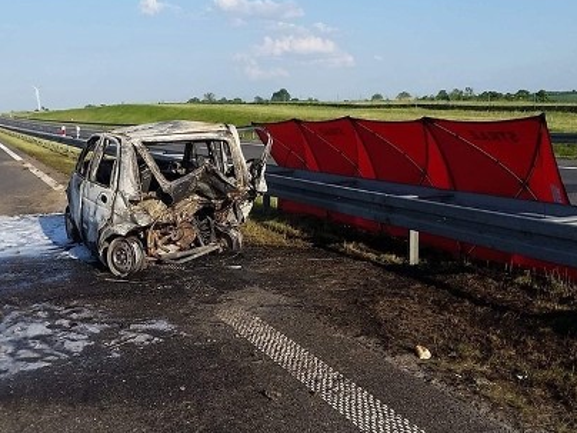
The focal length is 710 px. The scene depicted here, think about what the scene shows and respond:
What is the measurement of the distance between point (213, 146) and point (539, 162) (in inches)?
159

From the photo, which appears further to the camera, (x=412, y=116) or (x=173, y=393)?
(x=412, y=116)

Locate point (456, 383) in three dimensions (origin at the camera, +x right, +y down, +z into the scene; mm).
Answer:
(1054, 1051, 4485)

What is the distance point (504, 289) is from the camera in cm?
666

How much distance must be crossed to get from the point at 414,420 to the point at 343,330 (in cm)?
168

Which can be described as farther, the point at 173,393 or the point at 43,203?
the point at 43,203

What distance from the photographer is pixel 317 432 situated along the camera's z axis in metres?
3.82

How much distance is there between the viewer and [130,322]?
5932 mm

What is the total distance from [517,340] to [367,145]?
18.0ft

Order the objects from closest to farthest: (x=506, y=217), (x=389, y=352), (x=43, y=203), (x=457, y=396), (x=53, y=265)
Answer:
(x=457, y=396) → (x=389, y=352) → (x=506, y=217) → (x=53, y=265) → (x=43, y=203)

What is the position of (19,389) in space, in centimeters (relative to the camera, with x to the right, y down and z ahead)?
(-172, 111, 450)

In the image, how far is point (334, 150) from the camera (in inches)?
440

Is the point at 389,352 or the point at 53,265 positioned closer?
the point at 389,352

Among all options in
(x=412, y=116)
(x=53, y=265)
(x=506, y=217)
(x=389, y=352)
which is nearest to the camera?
(x=389, y=352)

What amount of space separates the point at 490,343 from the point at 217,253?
4.14 m

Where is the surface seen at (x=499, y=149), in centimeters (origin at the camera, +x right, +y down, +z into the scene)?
(225, -72, 764)

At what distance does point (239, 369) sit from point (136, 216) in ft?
10.9

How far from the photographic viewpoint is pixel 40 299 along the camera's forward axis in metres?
6.72

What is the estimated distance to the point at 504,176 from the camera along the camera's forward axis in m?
7.70

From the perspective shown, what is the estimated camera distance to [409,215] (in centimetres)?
766

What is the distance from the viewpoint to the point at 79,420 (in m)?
4.02

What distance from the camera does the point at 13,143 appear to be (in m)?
39.6

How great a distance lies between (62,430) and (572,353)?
3.39 metres
